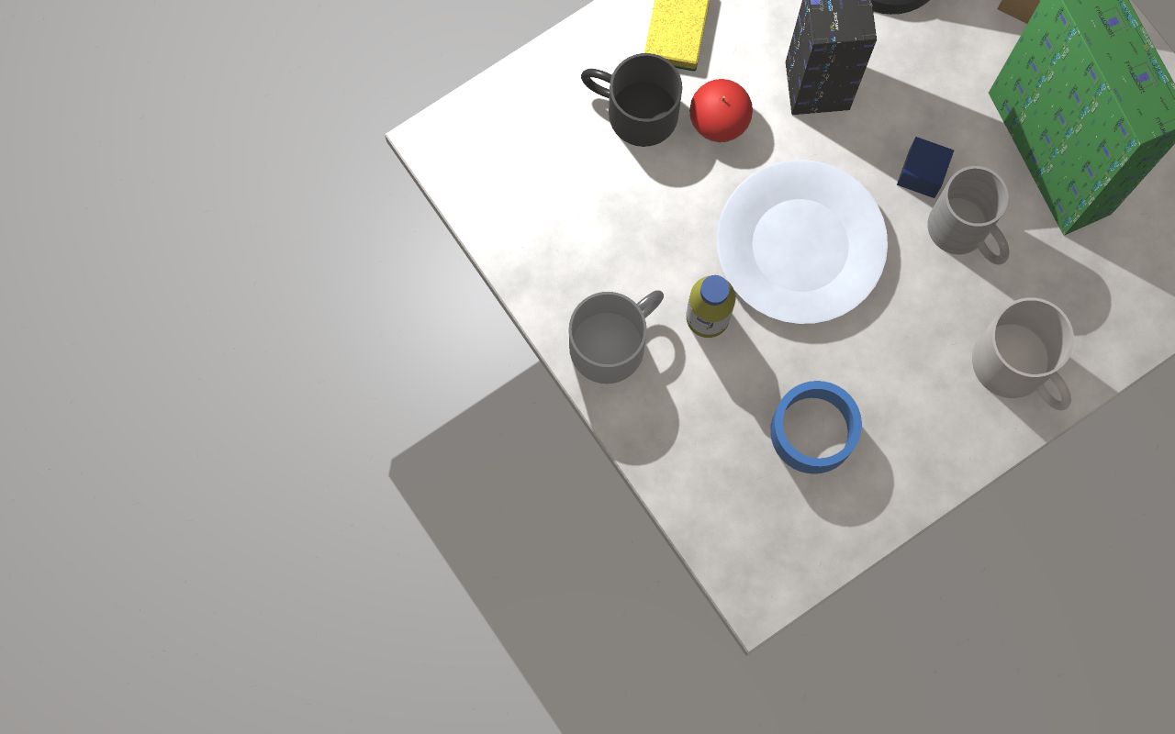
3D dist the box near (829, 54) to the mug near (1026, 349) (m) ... 0.4
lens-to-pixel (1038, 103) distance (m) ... 2.1
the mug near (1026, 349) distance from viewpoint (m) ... 2.1
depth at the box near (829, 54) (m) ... 2.0
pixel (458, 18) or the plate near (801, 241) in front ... plate near (801, 241)
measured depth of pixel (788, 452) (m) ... 2.1
